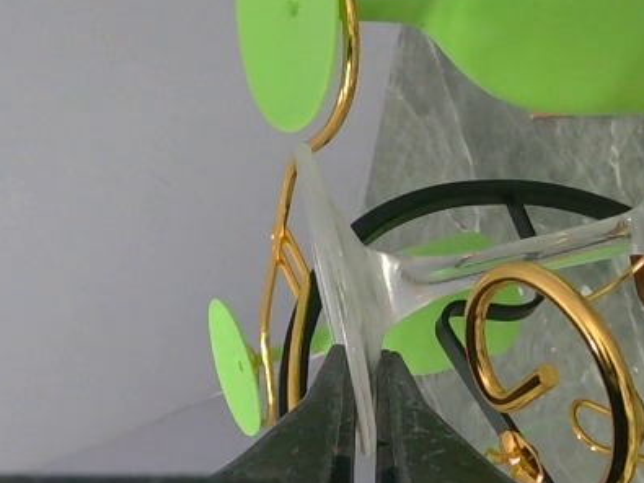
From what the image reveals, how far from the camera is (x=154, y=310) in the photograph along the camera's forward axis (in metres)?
0.639

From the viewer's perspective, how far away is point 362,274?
13.8 cm

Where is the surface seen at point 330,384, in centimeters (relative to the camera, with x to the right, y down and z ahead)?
(0.2, 2.5, 11.2)

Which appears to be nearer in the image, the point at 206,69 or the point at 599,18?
the point at 599,18

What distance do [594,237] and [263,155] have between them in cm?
46.2

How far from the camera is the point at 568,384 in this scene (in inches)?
18.73

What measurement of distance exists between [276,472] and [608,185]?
0.384 m

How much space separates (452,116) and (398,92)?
78mm

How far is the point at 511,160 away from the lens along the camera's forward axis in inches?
18.77

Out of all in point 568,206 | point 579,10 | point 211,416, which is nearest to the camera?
point 579,10

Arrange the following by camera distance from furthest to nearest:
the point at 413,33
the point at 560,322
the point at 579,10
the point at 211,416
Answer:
the point at 211,416, the point at 413,33, the point at 560,322, the point at 579,10

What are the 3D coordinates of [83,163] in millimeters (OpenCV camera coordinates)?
(-181, -59, 506)

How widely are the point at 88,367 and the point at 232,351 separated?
0.347 m

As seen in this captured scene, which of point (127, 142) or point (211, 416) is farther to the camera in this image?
point (211, 416)

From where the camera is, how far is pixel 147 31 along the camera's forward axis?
0.466 metres

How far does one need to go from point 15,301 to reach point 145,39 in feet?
0.811

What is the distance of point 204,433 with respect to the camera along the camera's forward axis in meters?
0.729

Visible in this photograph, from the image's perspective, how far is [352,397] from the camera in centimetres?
10.6

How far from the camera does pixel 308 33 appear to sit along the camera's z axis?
18.7cm

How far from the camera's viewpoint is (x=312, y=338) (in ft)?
0.772

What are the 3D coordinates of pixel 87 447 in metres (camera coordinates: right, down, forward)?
(-0.258, 0.228, 0.712)

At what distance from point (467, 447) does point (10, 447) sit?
2.251ft
